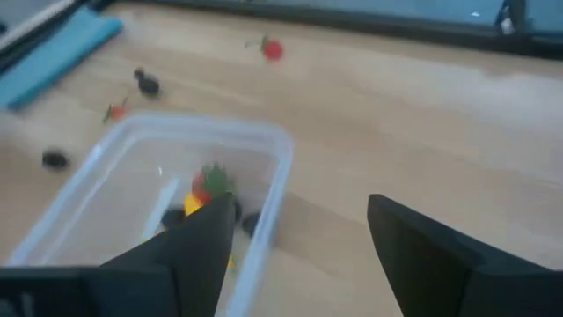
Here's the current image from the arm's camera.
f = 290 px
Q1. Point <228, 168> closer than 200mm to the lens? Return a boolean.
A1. false

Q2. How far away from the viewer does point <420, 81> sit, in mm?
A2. Looks like 315mm.

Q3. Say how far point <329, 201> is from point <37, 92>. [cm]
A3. About 50.6cm apart.

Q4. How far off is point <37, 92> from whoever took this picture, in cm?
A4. Approximately 46.1cm.

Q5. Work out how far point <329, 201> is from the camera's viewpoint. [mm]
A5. 259mm from the camera.

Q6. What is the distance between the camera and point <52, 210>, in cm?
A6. The depth is 22.1cm.

